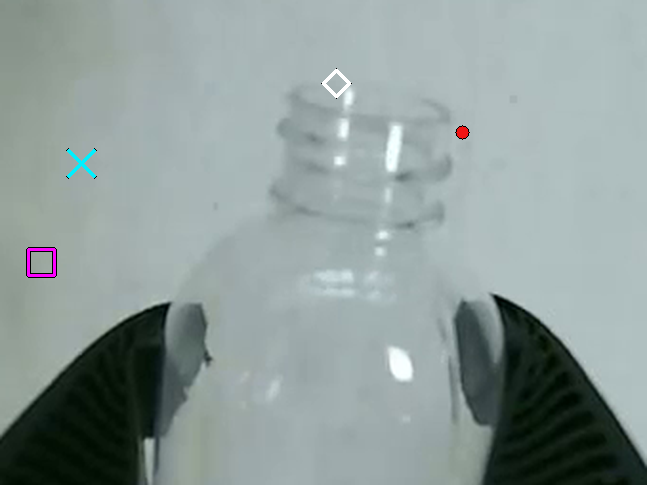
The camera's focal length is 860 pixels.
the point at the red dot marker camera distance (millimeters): 240
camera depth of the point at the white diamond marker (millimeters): 229
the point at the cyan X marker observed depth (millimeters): 222
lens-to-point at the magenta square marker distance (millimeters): 224
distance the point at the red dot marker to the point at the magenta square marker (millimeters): 118
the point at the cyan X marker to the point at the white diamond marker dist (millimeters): 70
